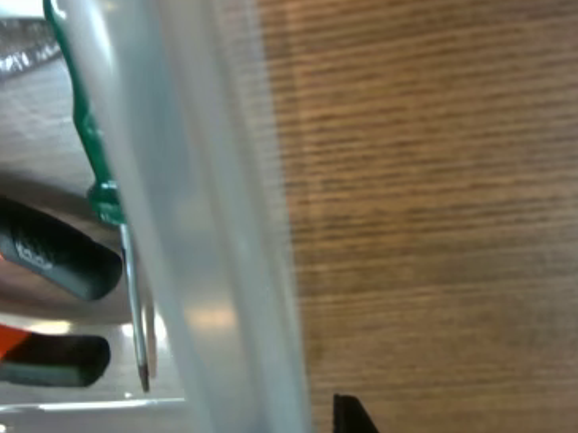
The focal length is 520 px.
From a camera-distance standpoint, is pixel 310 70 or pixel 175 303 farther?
pixel 175 303

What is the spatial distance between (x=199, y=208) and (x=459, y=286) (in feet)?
0.25

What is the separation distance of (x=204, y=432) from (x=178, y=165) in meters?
0.10

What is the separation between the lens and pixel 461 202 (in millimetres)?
136

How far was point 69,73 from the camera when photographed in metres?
0.12

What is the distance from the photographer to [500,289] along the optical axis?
5.77 inches

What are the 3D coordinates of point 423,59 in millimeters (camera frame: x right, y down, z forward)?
(32, -37, 122)

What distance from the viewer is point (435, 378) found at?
0.533 ft

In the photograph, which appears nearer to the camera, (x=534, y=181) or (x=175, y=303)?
(x=534, y=181)

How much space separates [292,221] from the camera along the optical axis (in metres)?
0.14

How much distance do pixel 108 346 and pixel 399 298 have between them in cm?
8.6

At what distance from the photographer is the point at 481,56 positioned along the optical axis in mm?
120

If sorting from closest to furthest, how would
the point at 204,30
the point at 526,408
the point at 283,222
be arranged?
the point at 204,30 → the point at 283,222 → the point at 526,408

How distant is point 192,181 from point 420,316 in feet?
0.25

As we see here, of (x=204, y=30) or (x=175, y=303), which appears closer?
(x=204, y=30)

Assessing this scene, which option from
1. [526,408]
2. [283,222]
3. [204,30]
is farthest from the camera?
[526,408]

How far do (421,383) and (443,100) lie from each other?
91 millimetres

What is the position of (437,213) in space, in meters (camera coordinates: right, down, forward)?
(0.040, -0.001, 0.138)

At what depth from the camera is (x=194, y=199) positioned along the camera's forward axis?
0.455 ft

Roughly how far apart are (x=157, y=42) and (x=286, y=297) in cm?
7.7

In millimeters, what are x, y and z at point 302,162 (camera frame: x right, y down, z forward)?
(4, -14, 135)

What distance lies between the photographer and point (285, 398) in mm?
162

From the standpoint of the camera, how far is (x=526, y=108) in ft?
0.41
